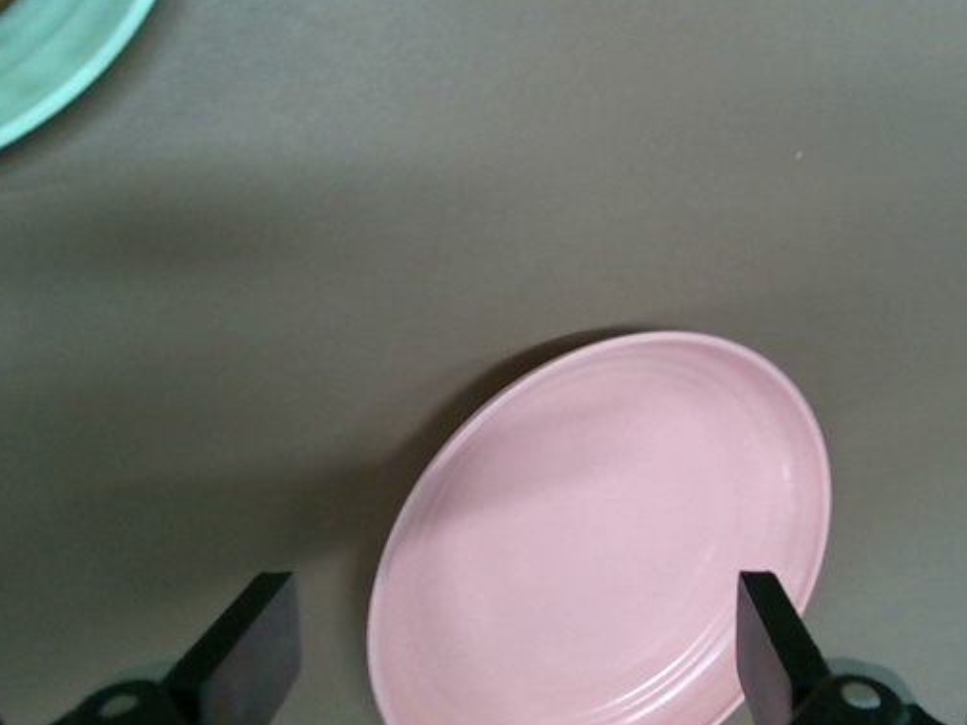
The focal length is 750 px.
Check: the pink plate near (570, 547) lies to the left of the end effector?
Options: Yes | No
No
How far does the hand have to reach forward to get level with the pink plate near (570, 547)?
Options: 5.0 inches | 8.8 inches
5.0 inches
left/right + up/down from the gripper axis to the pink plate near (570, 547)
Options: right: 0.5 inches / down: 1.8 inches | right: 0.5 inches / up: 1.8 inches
right: 0.5 inches / down: 1.8 inches
